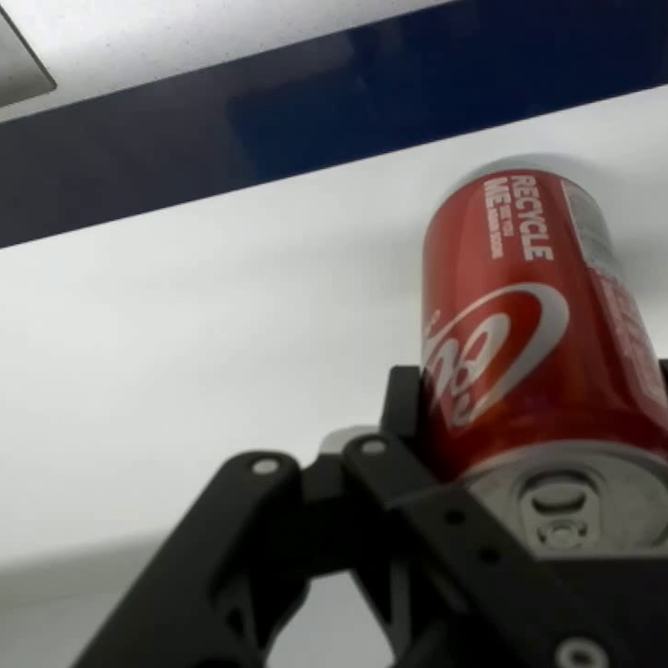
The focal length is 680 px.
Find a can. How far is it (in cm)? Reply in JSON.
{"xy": [552, 437], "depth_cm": 12.0}
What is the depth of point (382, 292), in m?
0.250
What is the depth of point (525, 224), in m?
0.165
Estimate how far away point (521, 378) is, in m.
0.128
